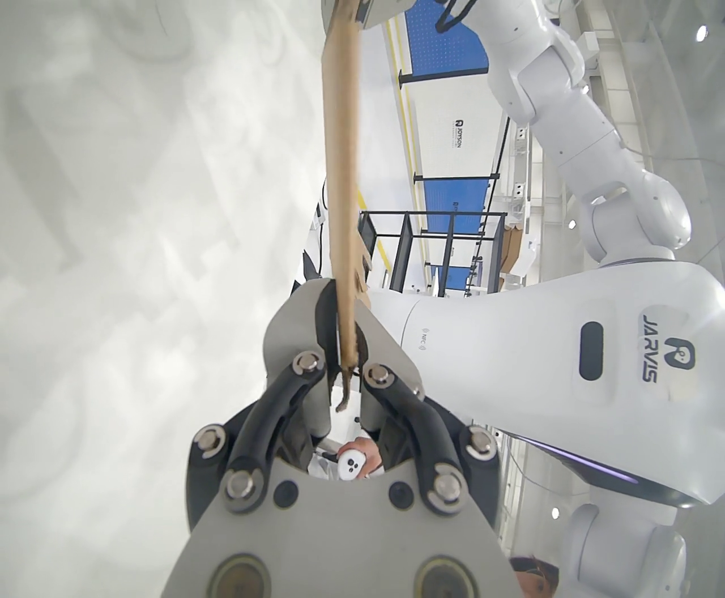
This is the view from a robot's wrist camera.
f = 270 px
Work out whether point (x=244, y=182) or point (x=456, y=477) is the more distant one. point (x=244, y=182)
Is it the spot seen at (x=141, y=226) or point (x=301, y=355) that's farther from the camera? the spot seen at (x=141, y=226)
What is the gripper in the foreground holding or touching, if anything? It is holding a thin, brown piece that looks like cardboard, seen edge-on between its jaws.
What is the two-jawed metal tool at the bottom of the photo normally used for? Gripping and holding objects
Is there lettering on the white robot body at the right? Yes, the word JARVIS is printed on it.
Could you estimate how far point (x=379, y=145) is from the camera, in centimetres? about 250.5 cm
